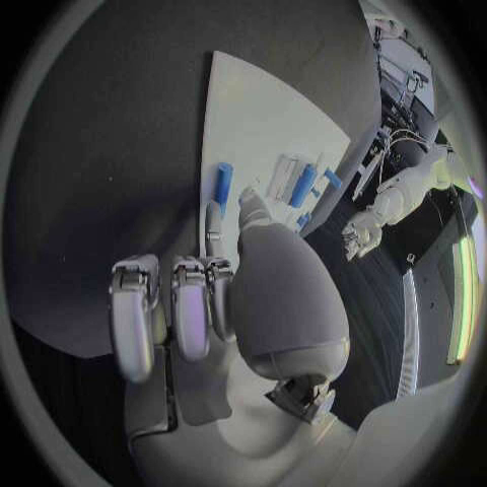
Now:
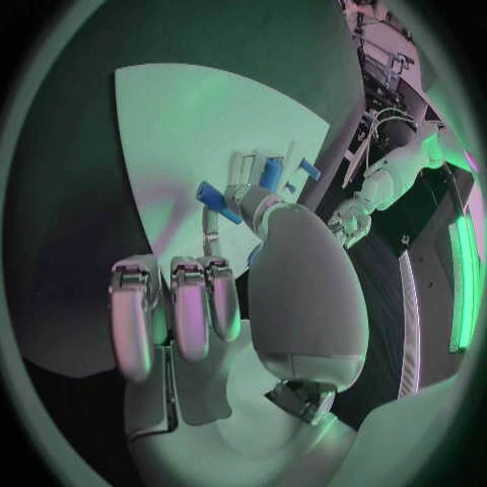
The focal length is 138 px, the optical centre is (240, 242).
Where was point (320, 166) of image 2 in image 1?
[340, 176]
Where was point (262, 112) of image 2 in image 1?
[306, 124]
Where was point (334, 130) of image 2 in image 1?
[353, 145]
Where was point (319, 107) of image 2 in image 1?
[345, 124]
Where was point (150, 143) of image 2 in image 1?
[227, 128]
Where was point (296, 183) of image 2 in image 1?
[321, 189]
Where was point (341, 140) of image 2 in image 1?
[357, 154]
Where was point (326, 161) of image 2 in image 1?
[344, 173]
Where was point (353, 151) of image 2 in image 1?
[365, 165]
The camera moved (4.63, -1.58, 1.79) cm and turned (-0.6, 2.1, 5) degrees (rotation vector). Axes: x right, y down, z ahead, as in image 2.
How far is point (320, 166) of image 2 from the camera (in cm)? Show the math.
Same point in image 1: (340, 176)
Lens distortion: too large to triangulate
Depth by eye ≈ 36.6 cm
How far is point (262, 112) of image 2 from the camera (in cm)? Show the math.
Same point in image 1: (306, 124)
Lens distortion: too large to triangulate
Depth by eye ≈ 12.9 cm
